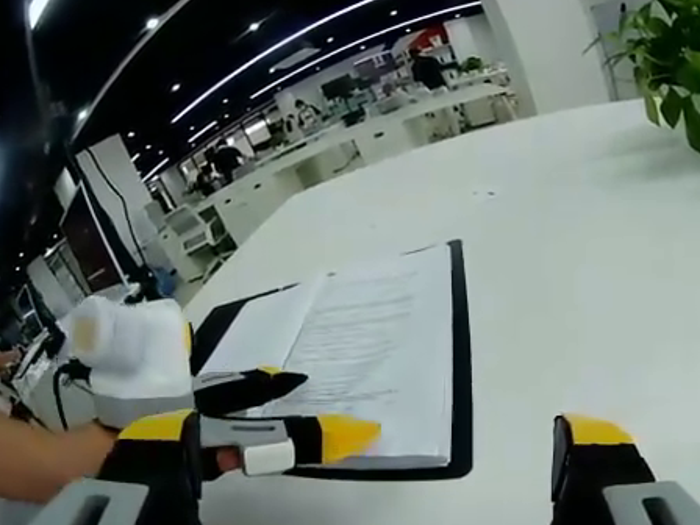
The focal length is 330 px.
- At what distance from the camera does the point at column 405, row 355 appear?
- About 28.8 cm from the camera.
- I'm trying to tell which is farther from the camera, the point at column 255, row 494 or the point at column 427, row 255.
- I'd go with the point at column 427, row 255.
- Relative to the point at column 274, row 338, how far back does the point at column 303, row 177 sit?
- 278.3 cm behind.
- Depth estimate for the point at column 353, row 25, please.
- Looks like 521.0 cm.
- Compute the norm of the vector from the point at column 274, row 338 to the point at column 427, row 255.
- Estimated: 23.0 cm.
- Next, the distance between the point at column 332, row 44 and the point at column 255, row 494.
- Just about 686.7 cm.
